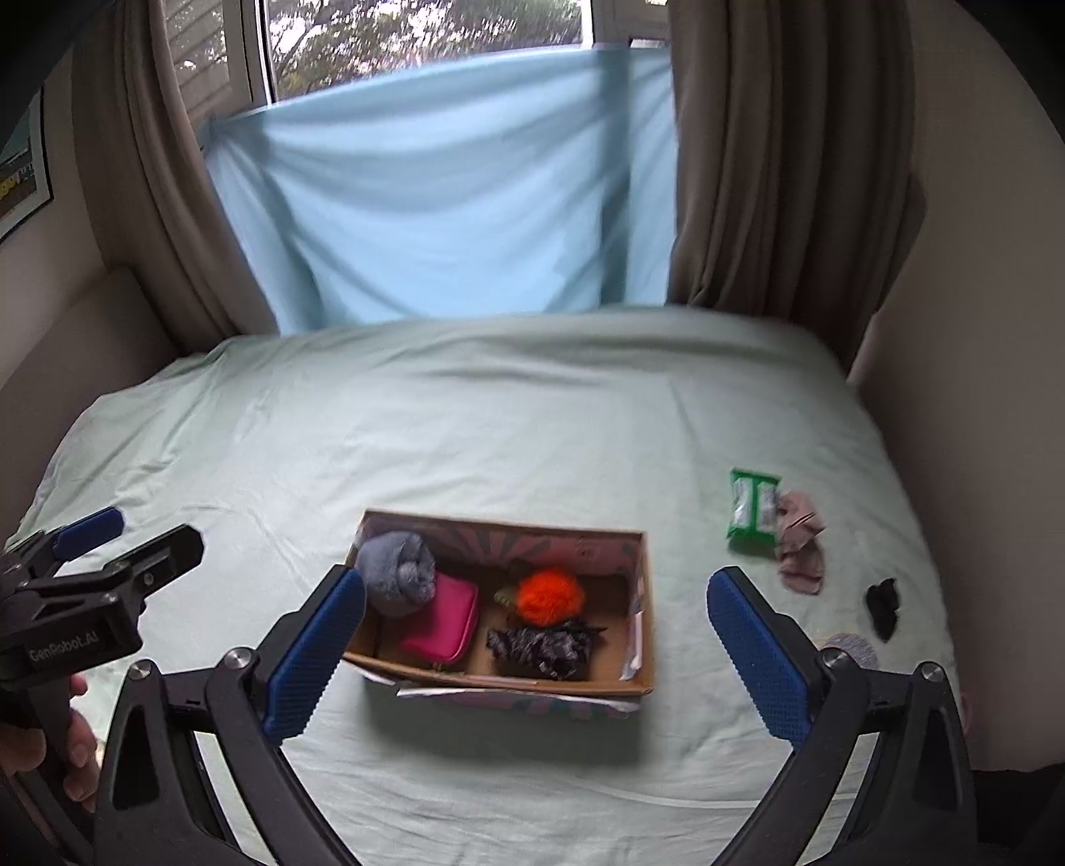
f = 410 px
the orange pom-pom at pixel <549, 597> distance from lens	409 mm.
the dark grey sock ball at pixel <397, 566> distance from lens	398 mm.
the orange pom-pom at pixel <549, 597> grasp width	74 mm.
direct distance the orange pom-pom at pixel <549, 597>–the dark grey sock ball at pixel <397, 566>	161 mm.
